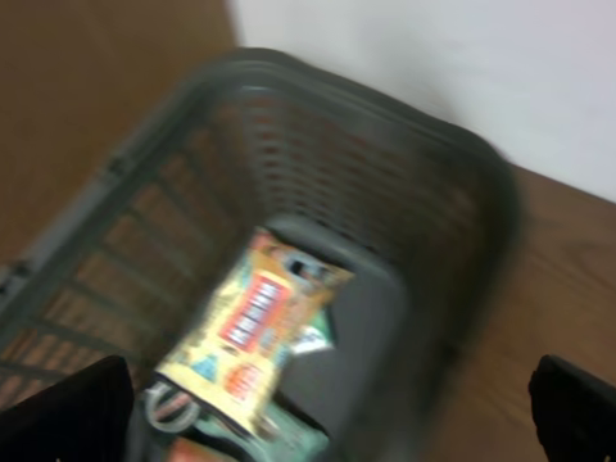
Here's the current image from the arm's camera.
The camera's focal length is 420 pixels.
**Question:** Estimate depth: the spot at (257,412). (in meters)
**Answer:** 0.433 meters.

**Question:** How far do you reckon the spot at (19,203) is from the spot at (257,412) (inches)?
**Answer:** 13.8 inches.

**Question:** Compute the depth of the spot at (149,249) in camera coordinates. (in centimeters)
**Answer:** 39.4 centimeters.

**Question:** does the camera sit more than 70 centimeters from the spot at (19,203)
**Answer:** Nope.

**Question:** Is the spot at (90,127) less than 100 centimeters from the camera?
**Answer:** Yep.

